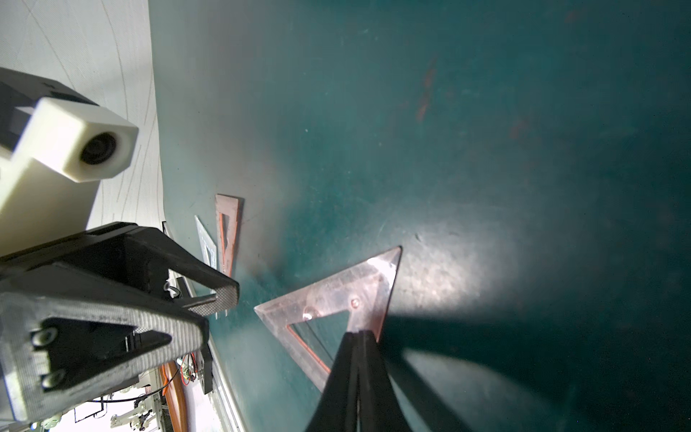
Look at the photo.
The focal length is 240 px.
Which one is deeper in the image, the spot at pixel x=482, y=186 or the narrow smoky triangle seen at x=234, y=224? the narrow smoky triangle seen at x=234, y=224
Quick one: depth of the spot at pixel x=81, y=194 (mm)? 131 millimetres
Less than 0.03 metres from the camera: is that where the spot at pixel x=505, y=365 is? no
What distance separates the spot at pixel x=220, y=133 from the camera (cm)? 21.0 centimetres
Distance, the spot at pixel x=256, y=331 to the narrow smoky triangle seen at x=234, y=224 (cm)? 8.4 centimetres
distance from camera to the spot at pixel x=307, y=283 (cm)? 13.3 centimetres
